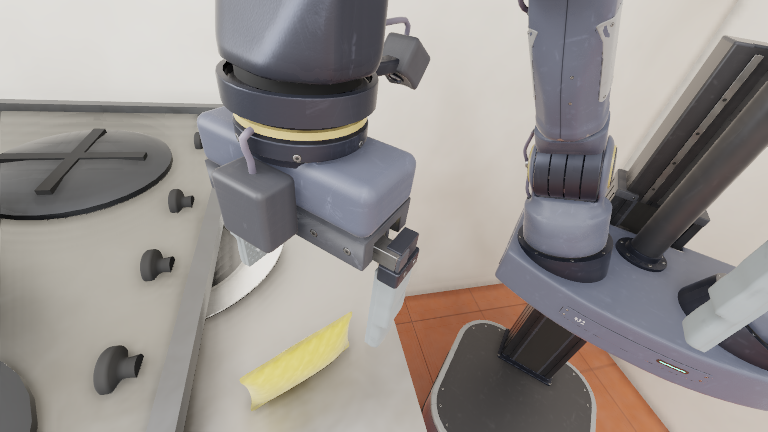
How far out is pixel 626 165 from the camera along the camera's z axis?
52.55 inches

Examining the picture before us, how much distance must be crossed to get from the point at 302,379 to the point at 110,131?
56.0 cm

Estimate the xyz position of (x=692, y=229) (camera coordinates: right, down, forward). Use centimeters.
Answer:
(61.8, 2.7, 64.0)

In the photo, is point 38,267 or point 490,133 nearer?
point 38,267

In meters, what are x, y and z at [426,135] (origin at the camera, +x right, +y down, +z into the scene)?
(0.135, -0.256, 1.017)

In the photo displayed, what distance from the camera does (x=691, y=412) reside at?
1164 mm

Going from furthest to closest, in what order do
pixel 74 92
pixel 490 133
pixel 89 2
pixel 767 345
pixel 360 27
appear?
pixel 490 133 → pixel 74 92 → pixel 89 2 → pixel 767 345 → pixel 360 27

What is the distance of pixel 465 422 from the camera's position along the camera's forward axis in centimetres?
95.0

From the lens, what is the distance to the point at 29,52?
0.662m

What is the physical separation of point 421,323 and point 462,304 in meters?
0.249

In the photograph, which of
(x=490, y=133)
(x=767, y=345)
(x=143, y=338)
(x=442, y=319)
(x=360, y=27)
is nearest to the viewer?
(x=360, y=27)

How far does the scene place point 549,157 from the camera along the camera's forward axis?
50.8 centimetres

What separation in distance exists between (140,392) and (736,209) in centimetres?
152.2

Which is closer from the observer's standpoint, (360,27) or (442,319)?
(360,27)

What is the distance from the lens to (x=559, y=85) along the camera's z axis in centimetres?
38.5

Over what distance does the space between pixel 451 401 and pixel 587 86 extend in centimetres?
95.4

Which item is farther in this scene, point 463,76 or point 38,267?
point 463,76

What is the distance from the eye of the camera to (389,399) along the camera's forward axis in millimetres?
321

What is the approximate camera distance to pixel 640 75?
1.066 m

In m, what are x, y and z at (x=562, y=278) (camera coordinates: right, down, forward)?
(0.316, 0.110, 0.565)

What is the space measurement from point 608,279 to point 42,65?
121.7 cm

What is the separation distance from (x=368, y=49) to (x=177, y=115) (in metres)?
0.704

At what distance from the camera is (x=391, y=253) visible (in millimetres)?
156
